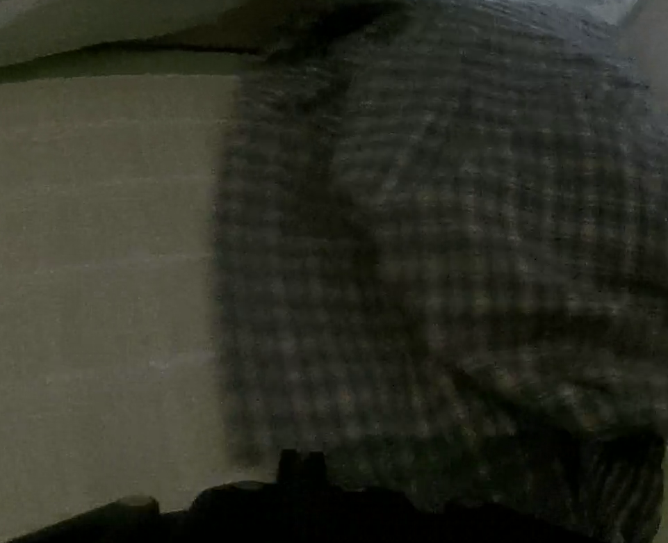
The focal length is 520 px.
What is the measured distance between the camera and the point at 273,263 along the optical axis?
19.4cm

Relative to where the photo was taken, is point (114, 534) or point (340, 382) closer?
point (114, 534)

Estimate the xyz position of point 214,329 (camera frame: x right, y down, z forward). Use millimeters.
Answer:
(-39, 19, 168)

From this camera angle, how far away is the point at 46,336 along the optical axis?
0.468 feet

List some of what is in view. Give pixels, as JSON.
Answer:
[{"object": "checked shirt", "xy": [452, 224]}]

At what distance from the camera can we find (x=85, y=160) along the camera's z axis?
19.1 centimetres

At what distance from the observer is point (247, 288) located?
0.183 metres

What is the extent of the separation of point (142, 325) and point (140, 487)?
5.3 cm

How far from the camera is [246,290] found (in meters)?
0.182

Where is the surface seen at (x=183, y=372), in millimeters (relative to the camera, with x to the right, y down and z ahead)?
(-47, 31, 154)

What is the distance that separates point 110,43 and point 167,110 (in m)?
0.069

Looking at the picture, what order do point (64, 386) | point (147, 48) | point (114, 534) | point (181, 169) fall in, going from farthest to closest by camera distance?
point (147, 48)
point (181, 169)
point (64, 386)
point (114, 534)

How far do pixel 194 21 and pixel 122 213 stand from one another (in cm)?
13.9

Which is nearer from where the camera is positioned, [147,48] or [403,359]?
[403,359]

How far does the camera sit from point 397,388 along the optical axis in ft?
0.590

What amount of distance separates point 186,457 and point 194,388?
22 millimetres

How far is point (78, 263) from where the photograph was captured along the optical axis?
162mm

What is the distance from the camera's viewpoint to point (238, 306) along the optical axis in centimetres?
17.6
